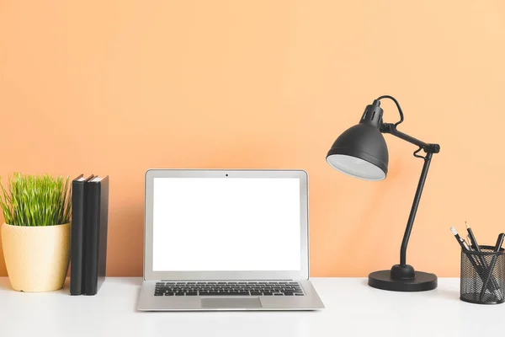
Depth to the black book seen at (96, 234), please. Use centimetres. 174.8 centimetres
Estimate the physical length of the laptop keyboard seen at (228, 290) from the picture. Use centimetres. 27.9 centimetres
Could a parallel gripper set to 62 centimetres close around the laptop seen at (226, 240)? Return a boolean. True
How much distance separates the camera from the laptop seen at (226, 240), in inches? 72.1 inches
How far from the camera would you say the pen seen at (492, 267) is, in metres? 1.702 metres
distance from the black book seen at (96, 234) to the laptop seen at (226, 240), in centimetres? 26.0 centimetres
